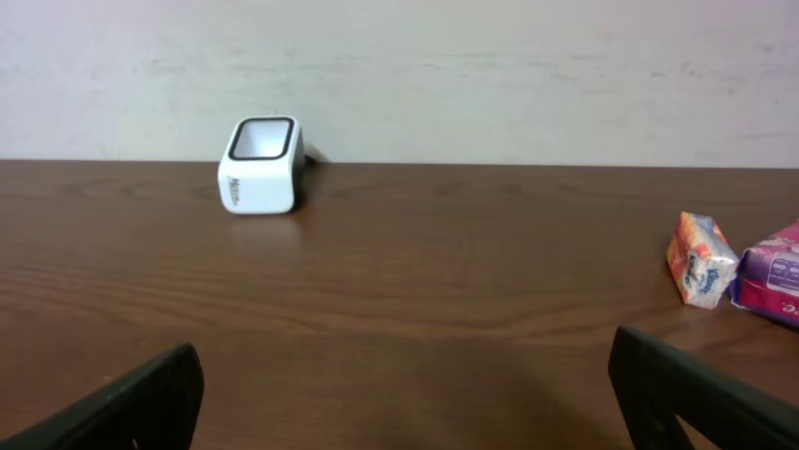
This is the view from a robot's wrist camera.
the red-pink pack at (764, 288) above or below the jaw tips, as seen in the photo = above
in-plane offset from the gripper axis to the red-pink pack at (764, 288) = 28.7 cm right, then 10.5 cm down
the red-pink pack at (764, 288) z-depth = 31.4 cm
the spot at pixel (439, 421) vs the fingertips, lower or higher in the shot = lower
